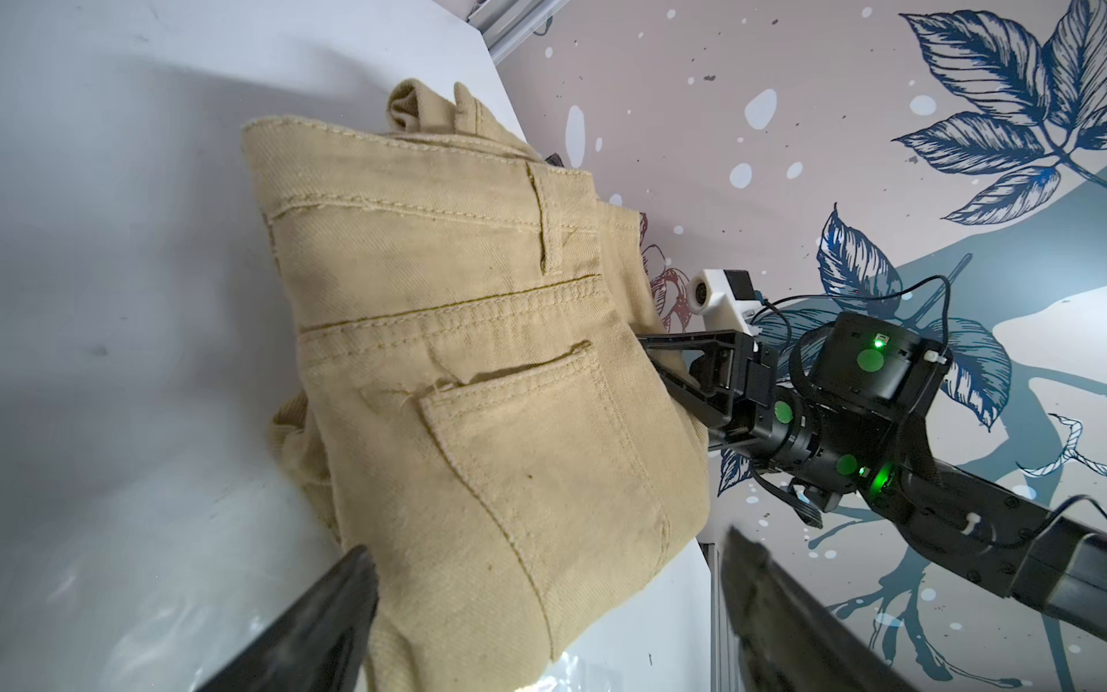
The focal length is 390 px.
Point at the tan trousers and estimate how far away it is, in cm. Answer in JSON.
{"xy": [478, 383], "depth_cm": 15.0}
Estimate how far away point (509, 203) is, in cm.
18.0
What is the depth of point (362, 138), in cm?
13.1
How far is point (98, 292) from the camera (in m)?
0.116
